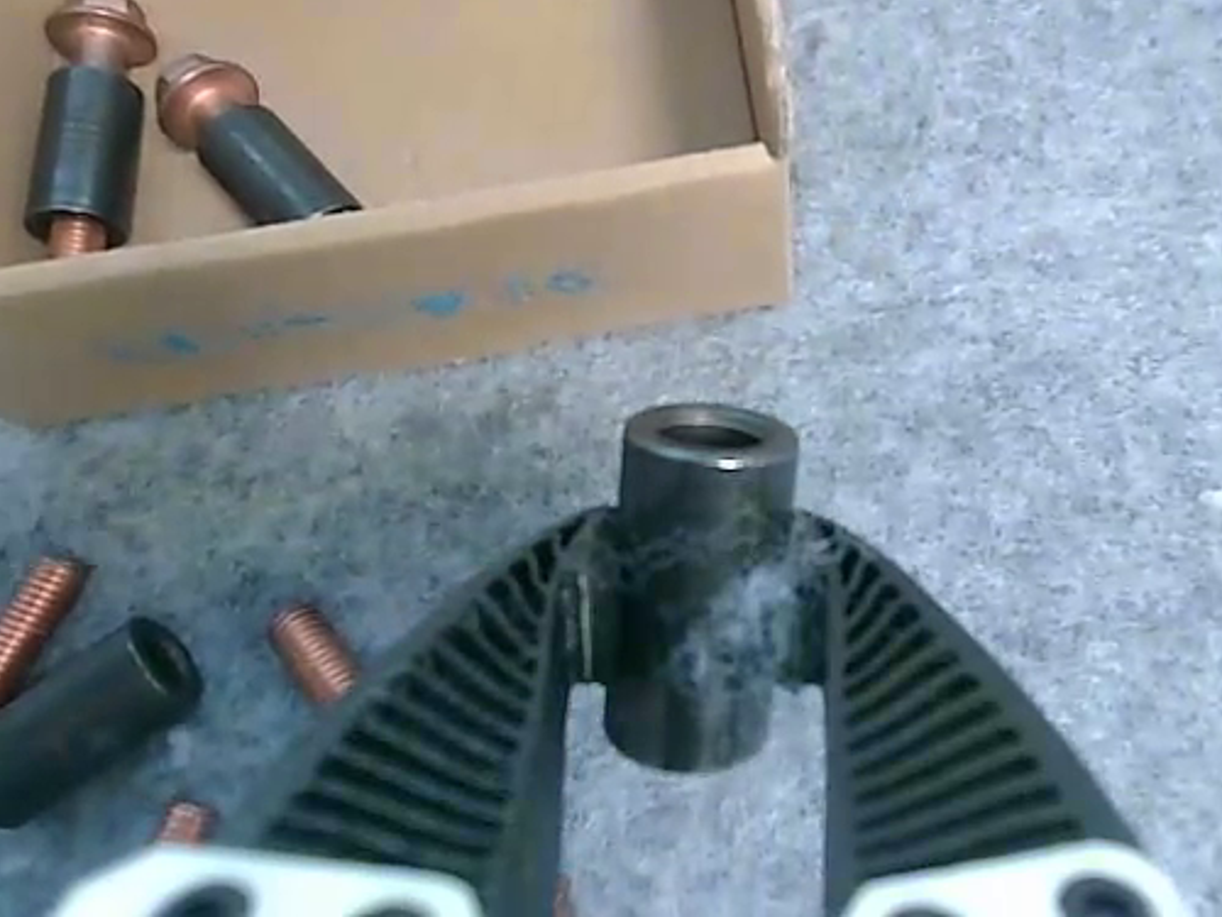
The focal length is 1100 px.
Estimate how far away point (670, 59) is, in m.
0.23
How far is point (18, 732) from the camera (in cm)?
17.8
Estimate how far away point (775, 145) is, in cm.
17.0
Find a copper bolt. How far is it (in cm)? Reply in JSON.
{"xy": [199, 86], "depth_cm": 22.3}
